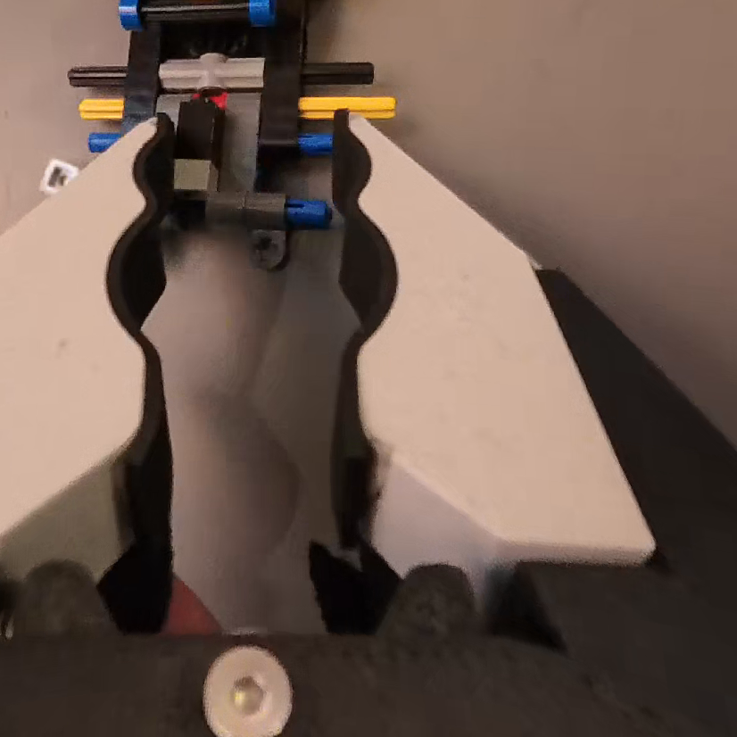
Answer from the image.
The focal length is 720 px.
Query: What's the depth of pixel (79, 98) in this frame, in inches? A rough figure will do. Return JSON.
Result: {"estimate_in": 6}
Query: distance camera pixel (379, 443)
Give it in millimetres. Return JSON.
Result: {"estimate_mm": 75}
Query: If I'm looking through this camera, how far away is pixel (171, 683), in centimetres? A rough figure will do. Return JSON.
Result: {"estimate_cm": 5}
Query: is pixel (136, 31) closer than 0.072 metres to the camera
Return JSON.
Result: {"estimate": false}
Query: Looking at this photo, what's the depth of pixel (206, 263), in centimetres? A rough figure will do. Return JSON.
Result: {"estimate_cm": 16}
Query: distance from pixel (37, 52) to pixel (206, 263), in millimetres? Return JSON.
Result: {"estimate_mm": 69}
